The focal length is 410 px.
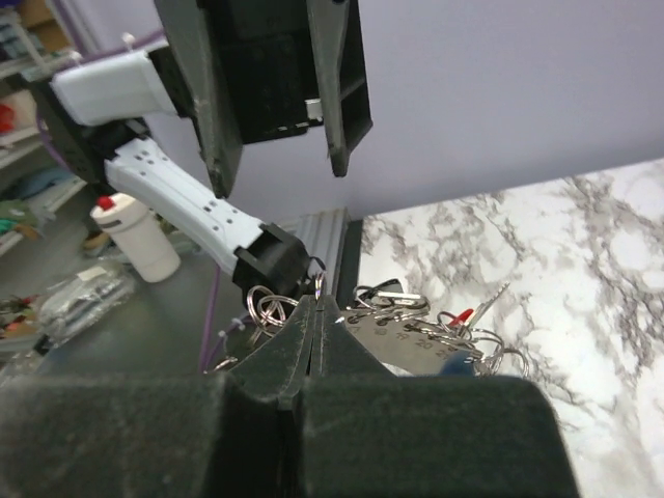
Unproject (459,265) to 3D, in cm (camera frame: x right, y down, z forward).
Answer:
(17.3, 1.9, 56.8)

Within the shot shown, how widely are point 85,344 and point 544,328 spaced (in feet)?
2.27

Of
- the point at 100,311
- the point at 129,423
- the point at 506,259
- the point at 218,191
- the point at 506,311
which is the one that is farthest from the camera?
the point at 100,311

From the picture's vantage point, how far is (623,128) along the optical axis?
0.63m

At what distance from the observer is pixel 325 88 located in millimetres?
157

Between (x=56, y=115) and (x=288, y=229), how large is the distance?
0.42 metres

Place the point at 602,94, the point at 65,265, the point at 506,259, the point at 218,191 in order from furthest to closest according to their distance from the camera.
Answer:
the point at 65,265
the point at 602,94
the point at 506,259
the point at 218,191

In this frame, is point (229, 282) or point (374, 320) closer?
point (374, 320)

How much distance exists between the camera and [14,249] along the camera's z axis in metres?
2.11

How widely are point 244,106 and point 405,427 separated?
0.21m

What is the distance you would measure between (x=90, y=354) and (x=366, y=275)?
0.46 meters

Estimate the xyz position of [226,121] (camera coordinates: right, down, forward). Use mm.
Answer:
(-48, -57, 179)

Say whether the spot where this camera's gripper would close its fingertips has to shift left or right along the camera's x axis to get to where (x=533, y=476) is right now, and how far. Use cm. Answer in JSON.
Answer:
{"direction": "right", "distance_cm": 2.0}

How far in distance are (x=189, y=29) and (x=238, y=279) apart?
344mm

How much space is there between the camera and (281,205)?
0.79 m

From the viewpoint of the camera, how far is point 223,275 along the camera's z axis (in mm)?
718

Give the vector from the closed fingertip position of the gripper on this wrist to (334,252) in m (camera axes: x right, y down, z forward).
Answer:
(0.006, -0.017, 0.526)

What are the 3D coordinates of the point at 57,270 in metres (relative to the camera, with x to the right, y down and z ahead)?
(-1.654, 0.114, 2.405)

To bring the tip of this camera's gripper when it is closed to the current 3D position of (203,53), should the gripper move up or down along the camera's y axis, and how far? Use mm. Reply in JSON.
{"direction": "up", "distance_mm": 101}

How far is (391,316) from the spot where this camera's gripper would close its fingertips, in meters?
0.03

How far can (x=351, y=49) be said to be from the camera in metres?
0.20

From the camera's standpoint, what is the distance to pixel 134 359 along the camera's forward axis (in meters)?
0.61

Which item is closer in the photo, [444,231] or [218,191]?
[218,191]

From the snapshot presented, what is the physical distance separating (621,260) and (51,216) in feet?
7.86

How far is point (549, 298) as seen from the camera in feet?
1.56

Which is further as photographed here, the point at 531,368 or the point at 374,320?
the point at 531,368

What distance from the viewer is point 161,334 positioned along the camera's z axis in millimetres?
639
